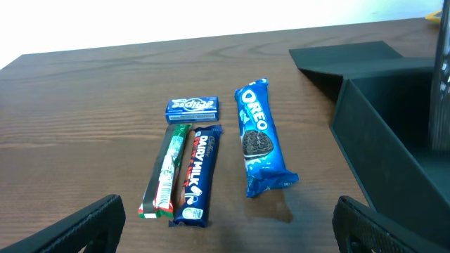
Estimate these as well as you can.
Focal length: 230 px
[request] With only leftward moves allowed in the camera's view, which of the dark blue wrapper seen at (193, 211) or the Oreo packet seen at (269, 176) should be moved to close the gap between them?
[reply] The Oreo packet
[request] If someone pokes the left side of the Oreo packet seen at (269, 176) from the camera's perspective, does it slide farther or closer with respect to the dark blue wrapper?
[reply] Farther
